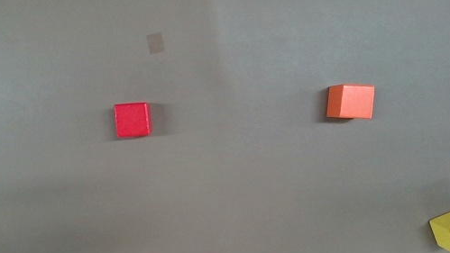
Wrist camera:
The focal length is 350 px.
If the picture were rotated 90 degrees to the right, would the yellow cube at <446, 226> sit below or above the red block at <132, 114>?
below
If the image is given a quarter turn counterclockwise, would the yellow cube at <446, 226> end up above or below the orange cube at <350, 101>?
above
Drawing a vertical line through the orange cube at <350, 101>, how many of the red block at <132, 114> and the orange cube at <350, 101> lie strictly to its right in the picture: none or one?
none
